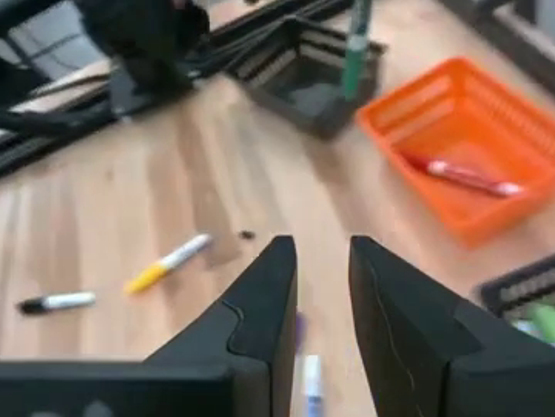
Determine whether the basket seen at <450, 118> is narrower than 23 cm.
yes
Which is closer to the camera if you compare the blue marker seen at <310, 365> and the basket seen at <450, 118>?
the blue marker
